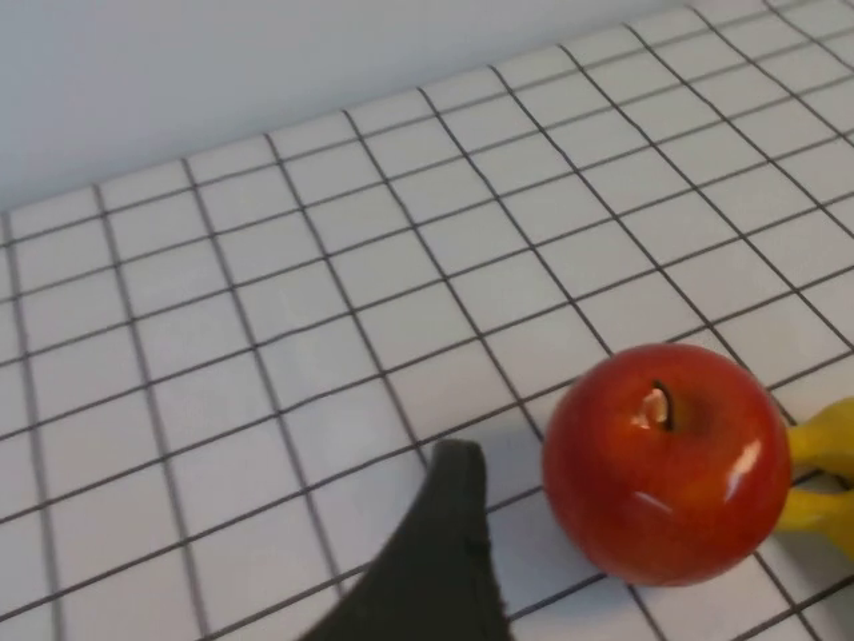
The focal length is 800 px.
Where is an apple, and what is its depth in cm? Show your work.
Location: (669, 466)
Opposite edges: (568, 535), (765, 393)
Size in the image = √((765 − 568)² + (535 − 393)²) = 243 px
Real size ≈ 8.0 cm
Distance = focal length × real size ÷ size in the image = 800 × 8.0 ÷ 243 = 26.3 cm
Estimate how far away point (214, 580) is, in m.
0.30
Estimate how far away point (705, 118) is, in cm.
46.3
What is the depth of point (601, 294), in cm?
38.5
